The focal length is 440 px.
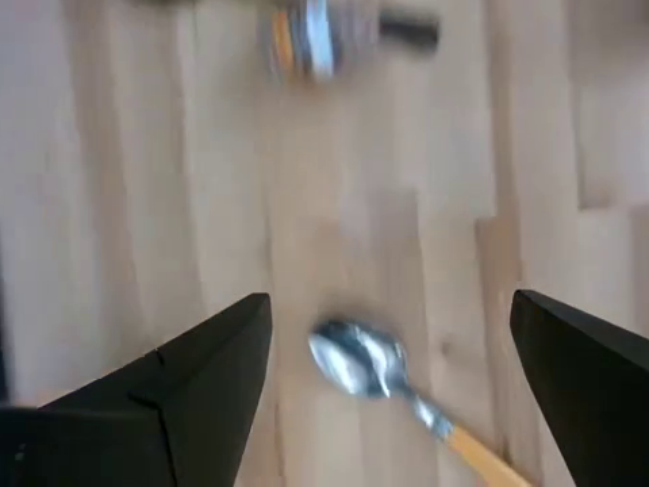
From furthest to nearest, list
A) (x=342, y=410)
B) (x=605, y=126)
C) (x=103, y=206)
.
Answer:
(x=103, y=206) → (x=342, y=410) → (x=605, y=126)

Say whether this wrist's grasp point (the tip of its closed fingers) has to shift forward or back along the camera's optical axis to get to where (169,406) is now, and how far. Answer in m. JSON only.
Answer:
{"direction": "back", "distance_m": 0.046}

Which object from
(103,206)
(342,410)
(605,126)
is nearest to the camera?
(605,126)

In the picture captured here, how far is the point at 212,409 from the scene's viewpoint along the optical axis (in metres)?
0.076

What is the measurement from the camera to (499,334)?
24.0 cm

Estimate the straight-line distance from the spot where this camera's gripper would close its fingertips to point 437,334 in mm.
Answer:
150

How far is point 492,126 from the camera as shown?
0.766 feet

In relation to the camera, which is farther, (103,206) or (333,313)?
(103,206)

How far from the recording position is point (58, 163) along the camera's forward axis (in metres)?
0.289

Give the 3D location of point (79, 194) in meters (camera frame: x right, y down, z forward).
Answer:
(-0.153, -0.031, 0.288)

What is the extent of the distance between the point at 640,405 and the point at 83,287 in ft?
0.996

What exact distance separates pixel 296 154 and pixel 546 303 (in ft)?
0.609

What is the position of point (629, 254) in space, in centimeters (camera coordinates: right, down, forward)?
(16.4, 0.6, 22.3)

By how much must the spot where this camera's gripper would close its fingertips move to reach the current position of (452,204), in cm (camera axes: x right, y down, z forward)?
(5.2, -3.9, 13.3)

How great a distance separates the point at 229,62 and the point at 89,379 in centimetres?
21.8

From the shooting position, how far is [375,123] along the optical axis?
24.7cm

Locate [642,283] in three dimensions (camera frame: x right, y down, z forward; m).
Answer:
(0.172, 0.022, 0.222)

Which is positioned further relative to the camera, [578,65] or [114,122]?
[114,122]

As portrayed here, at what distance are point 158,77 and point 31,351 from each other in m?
0.196

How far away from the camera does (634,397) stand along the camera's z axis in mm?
67

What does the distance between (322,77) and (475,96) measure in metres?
0.086

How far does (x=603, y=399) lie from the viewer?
0.075 m

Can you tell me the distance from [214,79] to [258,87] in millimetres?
28

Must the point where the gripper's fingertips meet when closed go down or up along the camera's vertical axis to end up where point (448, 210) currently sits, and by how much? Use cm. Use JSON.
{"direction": "up", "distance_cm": 3.6}

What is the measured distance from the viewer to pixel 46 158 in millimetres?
291

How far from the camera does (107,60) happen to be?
27.8 cm

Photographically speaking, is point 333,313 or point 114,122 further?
point 114,122
